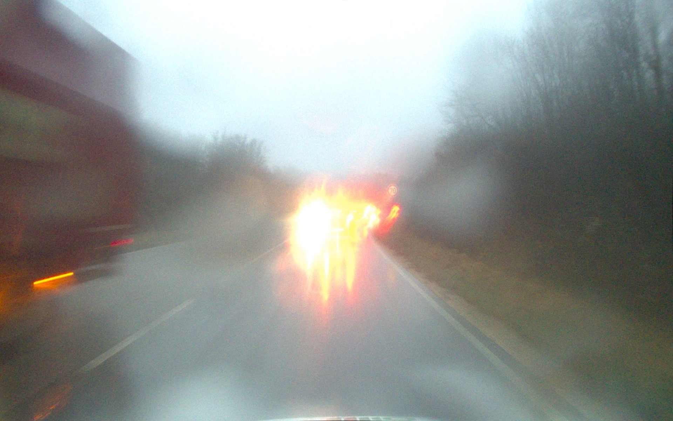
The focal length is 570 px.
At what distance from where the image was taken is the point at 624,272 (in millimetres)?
13417

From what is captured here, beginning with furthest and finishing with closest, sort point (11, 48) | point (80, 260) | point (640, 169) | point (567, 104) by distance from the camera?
point (567, 104), point (640, 169), point (80, 260), point (11, 48)

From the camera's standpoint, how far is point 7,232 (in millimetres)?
5147

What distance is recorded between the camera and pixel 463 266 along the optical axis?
49.1 ft

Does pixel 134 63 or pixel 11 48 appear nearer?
pixel 11 48

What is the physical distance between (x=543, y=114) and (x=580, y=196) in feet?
10.0

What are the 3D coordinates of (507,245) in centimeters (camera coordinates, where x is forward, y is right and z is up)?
(2095, 611, -136)

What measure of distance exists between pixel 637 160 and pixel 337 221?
13.9 m

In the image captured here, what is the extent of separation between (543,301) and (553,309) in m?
0.52

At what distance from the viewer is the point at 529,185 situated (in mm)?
24917

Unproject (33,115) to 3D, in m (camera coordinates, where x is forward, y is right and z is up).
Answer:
(5.54, -3.02, 0.85)

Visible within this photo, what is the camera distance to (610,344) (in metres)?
6.13

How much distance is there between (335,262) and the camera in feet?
85.5

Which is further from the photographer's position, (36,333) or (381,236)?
(381,236)

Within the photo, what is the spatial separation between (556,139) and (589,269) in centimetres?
494

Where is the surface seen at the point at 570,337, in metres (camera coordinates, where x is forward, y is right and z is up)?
(6.74, 2.73, -1.48)

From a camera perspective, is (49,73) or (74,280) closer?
(49,73)

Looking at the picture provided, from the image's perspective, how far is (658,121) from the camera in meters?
13.2

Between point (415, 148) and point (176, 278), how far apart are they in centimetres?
2384

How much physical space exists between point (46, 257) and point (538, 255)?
652 inches

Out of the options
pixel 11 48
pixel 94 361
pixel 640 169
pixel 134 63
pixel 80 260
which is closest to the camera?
pixel 11 48

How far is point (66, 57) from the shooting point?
621 centimetres

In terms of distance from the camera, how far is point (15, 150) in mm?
5260
